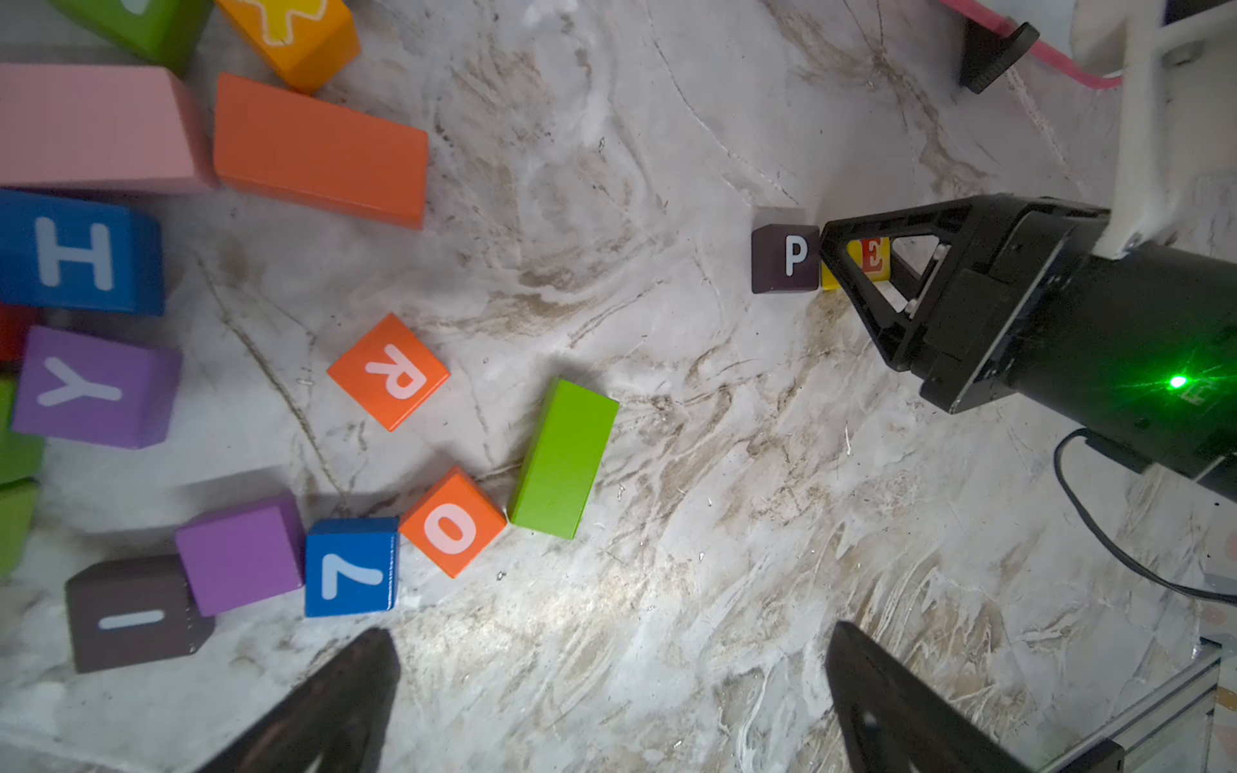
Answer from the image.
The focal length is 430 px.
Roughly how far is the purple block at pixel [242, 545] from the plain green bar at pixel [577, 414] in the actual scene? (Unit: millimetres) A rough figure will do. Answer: about 123 millimetres
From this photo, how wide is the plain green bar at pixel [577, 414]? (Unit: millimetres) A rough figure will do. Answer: about 30 millimetres
